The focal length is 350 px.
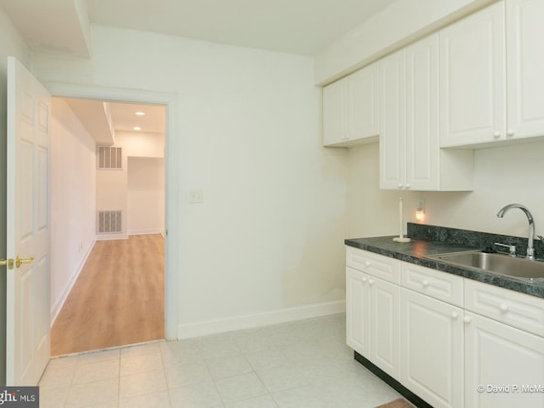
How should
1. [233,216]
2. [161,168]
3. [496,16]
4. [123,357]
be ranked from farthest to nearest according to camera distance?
[161,168], [233,216], [123,357], [496,16]

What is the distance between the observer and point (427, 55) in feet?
7.54

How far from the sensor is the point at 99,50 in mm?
2820

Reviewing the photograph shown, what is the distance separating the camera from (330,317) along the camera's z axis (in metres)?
3.59

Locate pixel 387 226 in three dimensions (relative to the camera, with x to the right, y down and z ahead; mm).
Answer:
(1048, 208, 3174)

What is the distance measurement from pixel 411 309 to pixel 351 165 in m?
1.92

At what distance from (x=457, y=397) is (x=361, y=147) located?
2304 millimetres

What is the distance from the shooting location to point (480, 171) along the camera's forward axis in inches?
92.4

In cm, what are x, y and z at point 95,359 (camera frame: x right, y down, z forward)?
(-135, 119, 273)

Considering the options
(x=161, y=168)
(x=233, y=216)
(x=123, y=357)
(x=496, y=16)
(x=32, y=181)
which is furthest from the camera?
(x=161, y=168)

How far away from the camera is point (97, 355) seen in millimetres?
2794

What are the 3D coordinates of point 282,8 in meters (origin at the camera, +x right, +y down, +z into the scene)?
(0.08, -1.42, 2.56)

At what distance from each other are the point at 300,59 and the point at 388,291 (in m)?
2.40

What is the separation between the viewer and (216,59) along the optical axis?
10.4 ft

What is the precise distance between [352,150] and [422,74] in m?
1.35

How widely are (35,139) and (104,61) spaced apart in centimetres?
91

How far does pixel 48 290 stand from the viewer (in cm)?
268

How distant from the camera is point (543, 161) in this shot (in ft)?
6.48

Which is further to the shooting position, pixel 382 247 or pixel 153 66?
pixel 153 66

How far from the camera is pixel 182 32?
9.74ft

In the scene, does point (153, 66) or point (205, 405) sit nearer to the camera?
point (205, 405)

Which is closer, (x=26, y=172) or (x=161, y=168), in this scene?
(x=26, y=172)

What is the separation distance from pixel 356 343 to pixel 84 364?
201 cm
